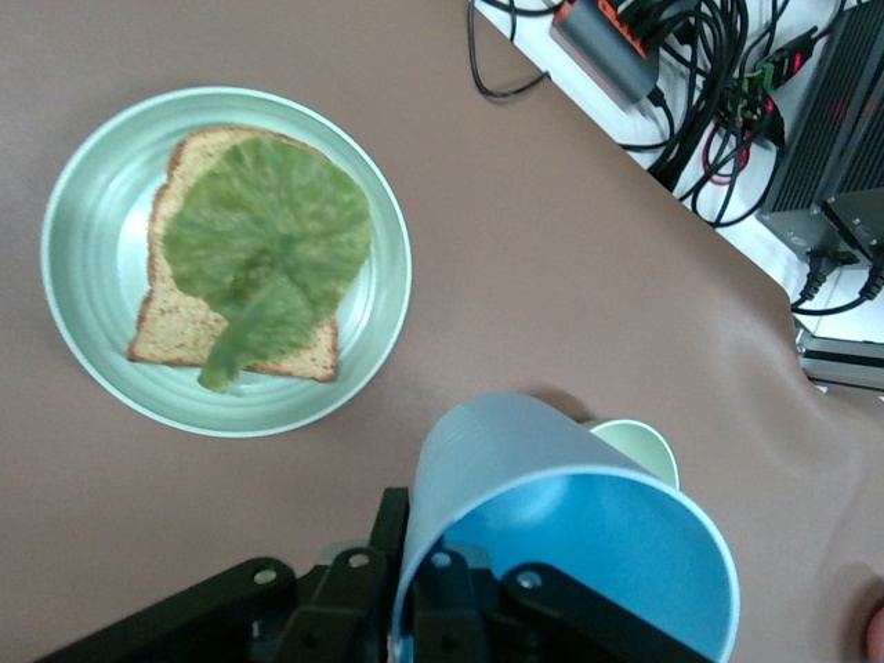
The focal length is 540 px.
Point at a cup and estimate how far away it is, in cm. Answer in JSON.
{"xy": [514, 482], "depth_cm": 11.6}
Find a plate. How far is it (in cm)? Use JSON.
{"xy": [93, 252], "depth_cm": 28.7}
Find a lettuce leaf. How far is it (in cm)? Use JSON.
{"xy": [268, 238], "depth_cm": 30.8}
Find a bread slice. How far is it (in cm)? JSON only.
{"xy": [180, 328], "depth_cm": 29.7}
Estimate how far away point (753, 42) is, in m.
0.506
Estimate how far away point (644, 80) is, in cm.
44.4
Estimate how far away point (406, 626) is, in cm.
11.4
